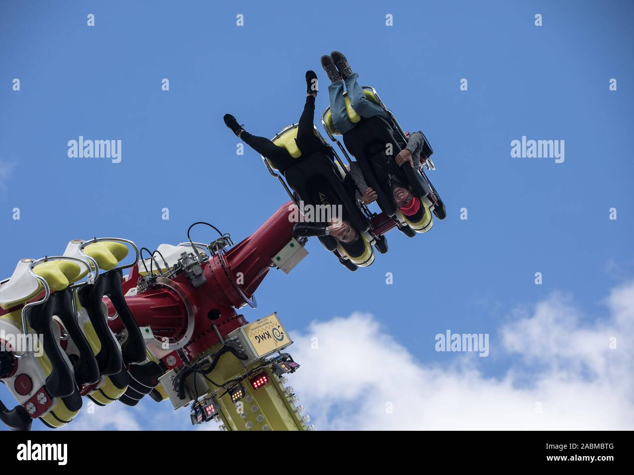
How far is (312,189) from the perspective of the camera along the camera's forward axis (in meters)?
16.0

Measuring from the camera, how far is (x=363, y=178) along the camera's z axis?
1592 cm

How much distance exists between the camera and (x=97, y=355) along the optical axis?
13.6 m

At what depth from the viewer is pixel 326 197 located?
1617cm

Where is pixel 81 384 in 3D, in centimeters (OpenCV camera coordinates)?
(-399, 249, 1340)

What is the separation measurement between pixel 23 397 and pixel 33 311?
144 cm

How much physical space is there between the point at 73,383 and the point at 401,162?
23.6 ft

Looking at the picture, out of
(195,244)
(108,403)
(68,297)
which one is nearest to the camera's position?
(68,297)

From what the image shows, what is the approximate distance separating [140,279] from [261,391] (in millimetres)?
3646

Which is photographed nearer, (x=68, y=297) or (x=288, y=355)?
(x=68, y=297)

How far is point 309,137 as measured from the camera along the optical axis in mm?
15531

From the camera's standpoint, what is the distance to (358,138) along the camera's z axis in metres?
15.3

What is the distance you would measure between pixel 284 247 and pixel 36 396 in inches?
247

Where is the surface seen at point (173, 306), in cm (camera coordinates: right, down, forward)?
(-304, 146, 1674)

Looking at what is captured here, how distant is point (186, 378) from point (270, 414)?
78.2 inches

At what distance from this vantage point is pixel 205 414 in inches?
623

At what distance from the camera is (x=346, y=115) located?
15259mm

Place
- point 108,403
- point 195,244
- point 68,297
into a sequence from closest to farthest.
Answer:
point 68,297 → point 108,403 → point 195,244

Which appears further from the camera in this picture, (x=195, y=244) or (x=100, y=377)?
(x=195, y=244)

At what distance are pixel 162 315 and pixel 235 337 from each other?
5.24 ft

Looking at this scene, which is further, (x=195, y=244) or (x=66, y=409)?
(x=195, y=244)

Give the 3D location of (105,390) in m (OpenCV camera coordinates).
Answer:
(-4.08, 2.94, 15.23)
